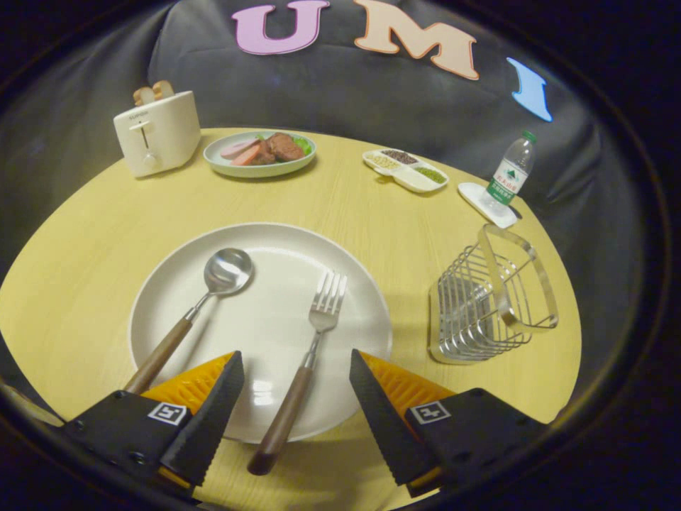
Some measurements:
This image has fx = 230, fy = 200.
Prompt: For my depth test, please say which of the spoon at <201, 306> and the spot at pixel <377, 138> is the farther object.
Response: the spot at pixel <377, 138>

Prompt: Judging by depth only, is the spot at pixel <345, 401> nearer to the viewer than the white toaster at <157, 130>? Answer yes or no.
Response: yes

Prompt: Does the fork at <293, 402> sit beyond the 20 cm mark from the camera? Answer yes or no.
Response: no

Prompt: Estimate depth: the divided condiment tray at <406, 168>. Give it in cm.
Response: 44.7 cm

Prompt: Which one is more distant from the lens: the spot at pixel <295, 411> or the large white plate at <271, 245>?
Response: the large white plate at <271, 245>

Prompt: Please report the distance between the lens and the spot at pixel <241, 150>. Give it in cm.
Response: 37.2 cm

